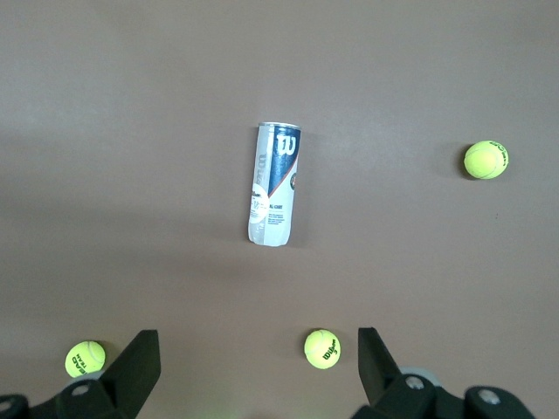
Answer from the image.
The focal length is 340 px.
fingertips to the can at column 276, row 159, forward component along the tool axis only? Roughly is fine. About 41 cm along the axis.
